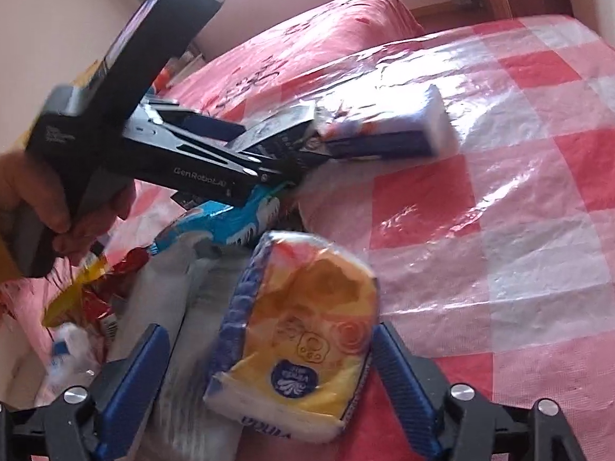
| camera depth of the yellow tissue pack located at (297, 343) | 11 cm. |
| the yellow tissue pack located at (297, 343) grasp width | 6 cm. |
